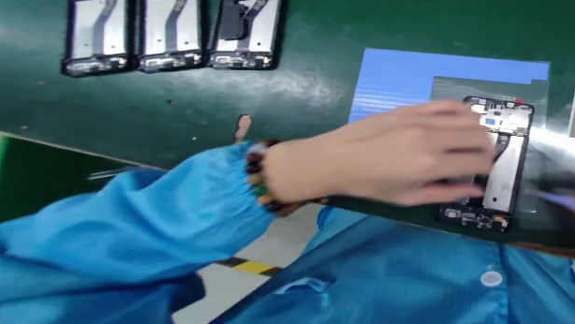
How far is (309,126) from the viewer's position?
0.337 metres

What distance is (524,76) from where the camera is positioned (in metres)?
0.221

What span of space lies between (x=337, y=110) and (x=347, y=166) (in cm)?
13.2

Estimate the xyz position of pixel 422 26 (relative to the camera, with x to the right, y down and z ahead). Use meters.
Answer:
(0.123, -0.188, 0.266)

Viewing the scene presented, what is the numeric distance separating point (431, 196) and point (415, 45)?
0.675 ft

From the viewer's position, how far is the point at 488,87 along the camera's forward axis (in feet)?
0.788

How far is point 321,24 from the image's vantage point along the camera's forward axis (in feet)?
1.049

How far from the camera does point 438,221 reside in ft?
0.922

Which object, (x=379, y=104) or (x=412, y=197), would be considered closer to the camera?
(x=412, y=197)

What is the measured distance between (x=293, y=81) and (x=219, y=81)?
0.281ft

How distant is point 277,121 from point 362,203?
146 millimetres

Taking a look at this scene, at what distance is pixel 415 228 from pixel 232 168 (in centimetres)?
22.0

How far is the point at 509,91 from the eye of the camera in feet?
0.755

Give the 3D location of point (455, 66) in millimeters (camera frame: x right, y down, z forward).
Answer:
(154, -123, 253)

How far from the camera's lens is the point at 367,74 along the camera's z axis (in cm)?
30.0

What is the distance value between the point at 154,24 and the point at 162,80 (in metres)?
0.091

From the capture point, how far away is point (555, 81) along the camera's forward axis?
0.676 ft

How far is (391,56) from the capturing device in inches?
11.24

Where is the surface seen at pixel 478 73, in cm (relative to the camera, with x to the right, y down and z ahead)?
(17.6, -11.2, 24.3)
